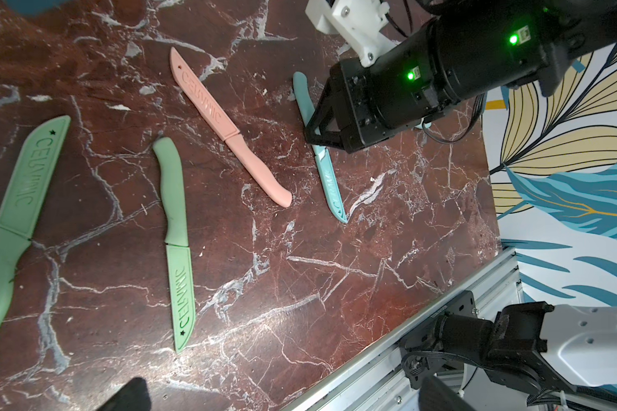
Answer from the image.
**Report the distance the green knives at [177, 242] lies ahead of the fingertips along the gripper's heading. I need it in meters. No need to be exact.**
0.15 meters

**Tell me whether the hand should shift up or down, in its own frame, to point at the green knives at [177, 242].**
down

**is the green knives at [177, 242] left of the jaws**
yes

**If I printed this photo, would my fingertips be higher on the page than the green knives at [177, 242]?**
no

